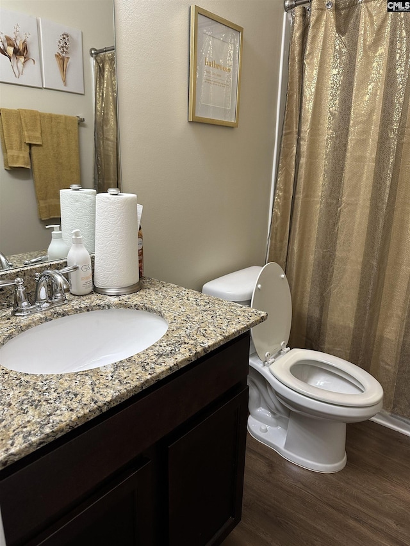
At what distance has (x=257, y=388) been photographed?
75.6 inches

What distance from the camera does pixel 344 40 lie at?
1.77 metres

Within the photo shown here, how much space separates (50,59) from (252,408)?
1690 millimetres

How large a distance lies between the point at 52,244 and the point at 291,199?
51.0 inches

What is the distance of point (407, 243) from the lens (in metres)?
1.76

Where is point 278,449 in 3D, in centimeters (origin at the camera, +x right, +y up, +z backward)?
(34, -82, -181)

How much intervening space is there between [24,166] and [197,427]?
0.86 m

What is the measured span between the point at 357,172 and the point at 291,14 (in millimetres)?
854

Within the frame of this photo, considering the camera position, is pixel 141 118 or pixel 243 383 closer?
pixel 243 383

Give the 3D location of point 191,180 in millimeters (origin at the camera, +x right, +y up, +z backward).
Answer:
(-59, 396, -1660)

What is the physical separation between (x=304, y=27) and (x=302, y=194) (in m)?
0.79

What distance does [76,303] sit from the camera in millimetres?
1152

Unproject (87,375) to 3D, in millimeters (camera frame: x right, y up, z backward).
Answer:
(-238, -207, -789)

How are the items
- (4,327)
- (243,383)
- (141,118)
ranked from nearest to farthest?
(4,327) → (243,383) → (141,118)

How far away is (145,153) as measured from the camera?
145 centimetres

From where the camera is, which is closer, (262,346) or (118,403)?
(118,403)

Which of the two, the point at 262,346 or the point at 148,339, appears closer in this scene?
the point at 148,339

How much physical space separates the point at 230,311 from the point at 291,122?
4.18ft

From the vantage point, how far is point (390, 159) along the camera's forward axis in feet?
5.70

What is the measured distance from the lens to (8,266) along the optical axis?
113 centimetres

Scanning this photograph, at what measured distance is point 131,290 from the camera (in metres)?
1.25

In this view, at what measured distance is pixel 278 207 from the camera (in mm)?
2098

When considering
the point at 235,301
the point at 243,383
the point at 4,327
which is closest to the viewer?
the point at 4,327
